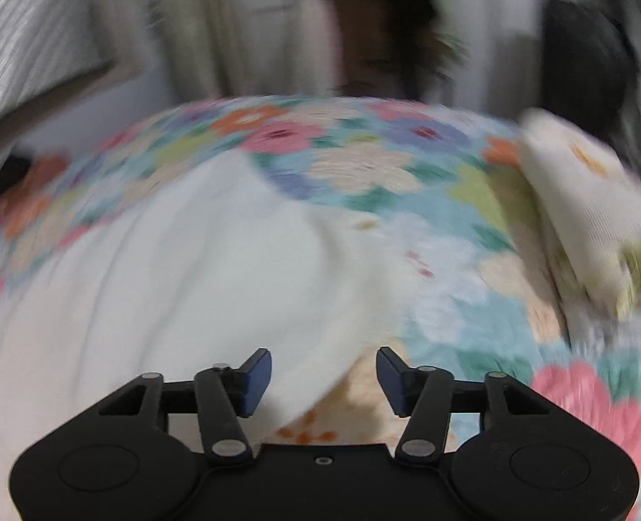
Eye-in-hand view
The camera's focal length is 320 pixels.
1. In the actual world, pixel (532, 385) is how far from pixel (423, 243)?
0.162 m
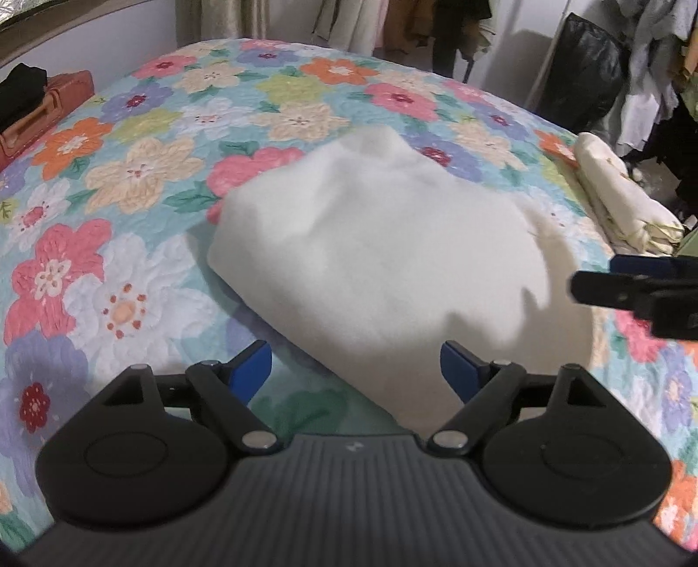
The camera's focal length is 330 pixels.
2. In the actual world, pixel (334, 550) is how far from pixel (460, 135)?
0.602 m
